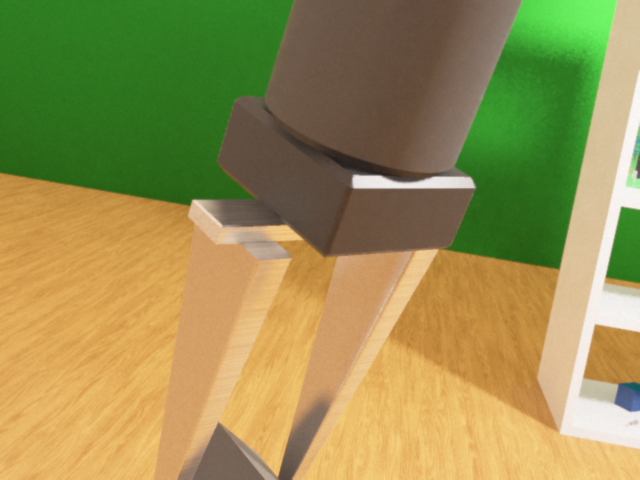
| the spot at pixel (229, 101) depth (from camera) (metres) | 3.08 |
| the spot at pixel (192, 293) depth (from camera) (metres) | 0.27 |
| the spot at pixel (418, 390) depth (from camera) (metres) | 1.60 |
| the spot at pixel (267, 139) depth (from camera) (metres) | 0.25 |
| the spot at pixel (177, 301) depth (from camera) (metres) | 1.93 |
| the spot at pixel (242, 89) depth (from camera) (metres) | 3.07 |
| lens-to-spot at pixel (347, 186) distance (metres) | 0.23 |
